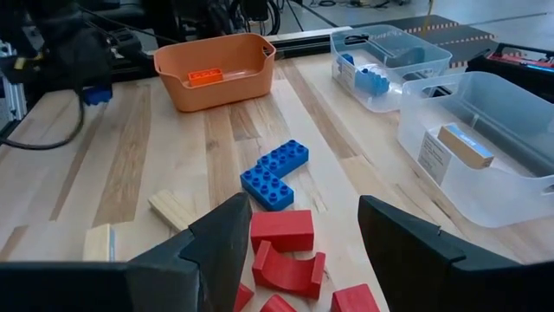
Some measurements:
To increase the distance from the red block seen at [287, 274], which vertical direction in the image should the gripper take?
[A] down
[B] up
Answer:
[B]
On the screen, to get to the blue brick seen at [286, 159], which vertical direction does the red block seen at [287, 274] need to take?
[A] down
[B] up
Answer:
[B]
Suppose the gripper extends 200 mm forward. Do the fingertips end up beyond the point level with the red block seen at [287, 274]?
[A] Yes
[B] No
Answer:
[A]
